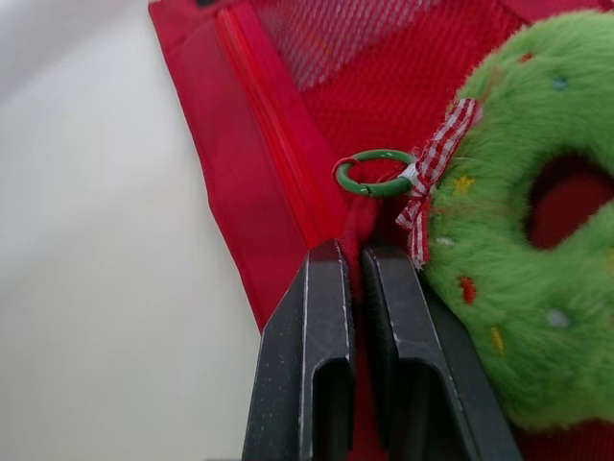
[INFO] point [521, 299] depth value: 62 millimetres
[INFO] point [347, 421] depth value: 59 millimetres
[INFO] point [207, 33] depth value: 194 millimetres
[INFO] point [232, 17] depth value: 188 millimetres
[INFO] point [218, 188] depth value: 147 millimetres
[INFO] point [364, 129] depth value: 124 millimetres
